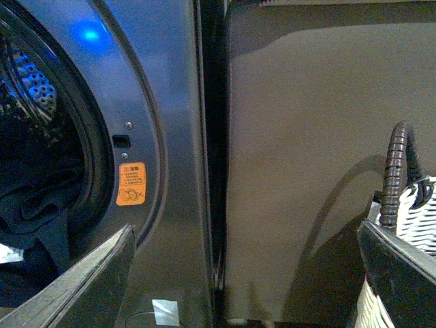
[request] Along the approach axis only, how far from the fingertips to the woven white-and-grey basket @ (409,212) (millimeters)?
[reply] 153 mm
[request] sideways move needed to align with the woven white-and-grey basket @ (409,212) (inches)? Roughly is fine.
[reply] right by 8 in
